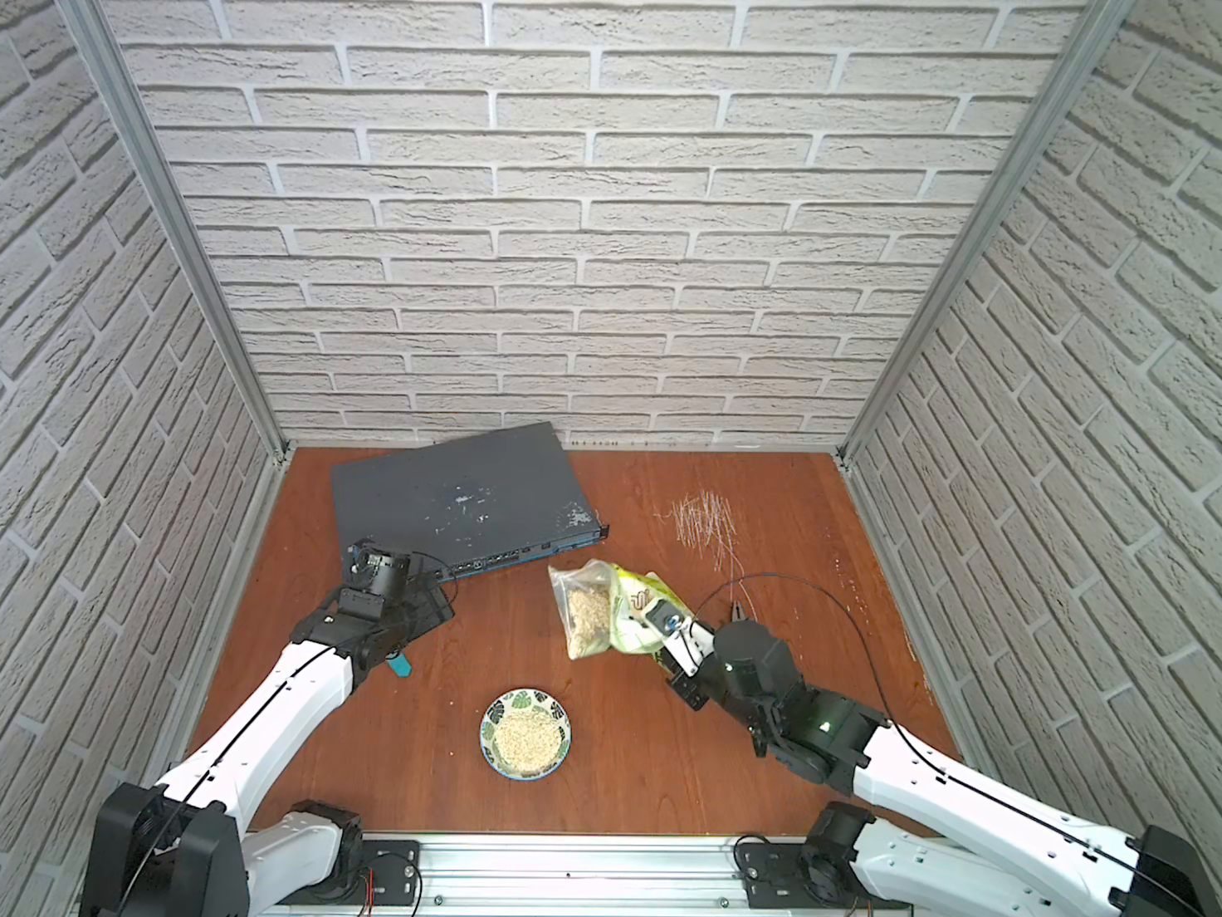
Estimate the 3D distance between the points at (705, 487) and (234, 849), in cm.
97.2
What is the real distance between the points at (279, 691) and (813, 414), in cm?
109.7
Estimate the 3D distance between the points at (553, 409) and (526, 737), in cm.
63.6
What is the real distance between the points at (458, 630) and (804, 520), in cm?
66.8
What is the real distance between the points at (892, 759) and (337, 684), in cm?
50.4
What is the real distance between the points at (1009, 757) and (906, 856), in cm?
39.6
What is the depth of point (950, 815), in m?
0.491
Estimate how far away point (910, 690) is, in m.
0.917
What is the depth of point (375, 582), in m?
0.671
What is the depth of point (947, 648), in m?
0.985
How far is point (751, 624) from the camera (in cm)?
61.7
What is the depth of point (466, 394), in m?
1.175
